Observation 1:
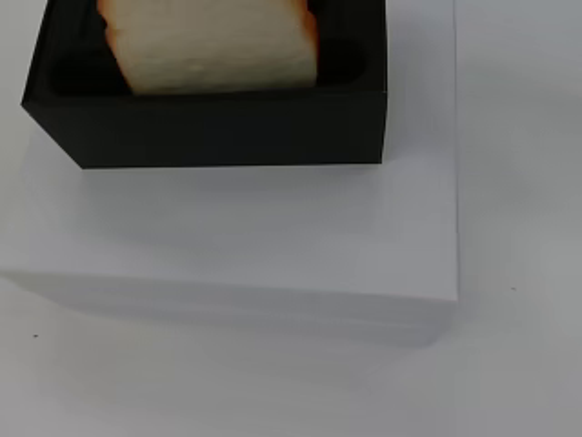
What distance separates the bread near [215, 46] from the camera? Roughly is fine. In this image, the depth of the bread near [215, 46] is roughly 27cm.
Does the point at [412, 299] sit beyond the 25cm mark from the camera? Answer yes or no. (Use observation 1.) Yes.
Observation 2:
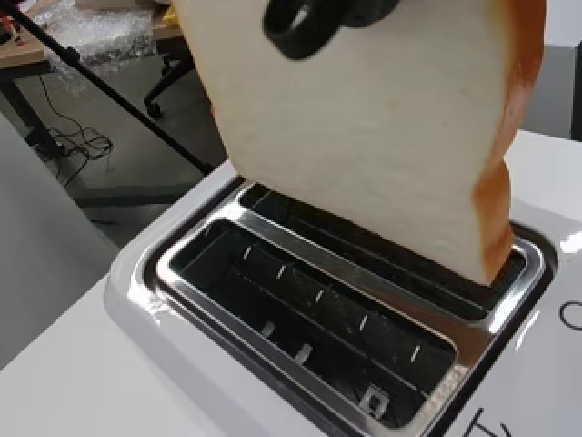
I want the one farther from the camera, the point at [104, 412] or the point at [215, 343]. Of the point at [104, 412] and the point at [215, 343], the one with the larger depth is the point at [104, 412].
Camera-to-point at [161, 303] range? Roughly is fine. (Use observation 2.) The camera depth at the point at [161, 303] is 25cm.
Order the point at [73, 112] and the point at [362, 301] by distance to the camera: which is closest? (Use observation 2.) The point at [73, 112] and the point at [362, 301] differ in depth, and the closer of them is the point at [362, 301].
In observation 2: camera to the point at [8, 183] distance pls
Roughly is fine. The point at [8, 183] lies at roughly 128cm from the camera.
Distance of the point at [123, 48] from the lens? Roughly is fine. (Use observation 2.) From the lens, the point at [123, 48] is about 132cm away.
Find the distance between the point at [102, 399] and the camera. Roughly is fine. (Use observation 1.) Measured from the camera, the point at [102, 399] is 41cm away.
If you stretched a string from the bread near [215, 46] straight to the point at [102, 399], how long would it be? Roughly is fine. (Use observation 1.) The actual distance between the bread near [215, 46] and the point at [102, 399] is close to 27cm.
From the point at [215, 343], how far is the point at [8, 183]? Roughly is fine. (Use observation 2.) Between the point at [215, 343] and the point at [8, 183], the distance is 124cm.
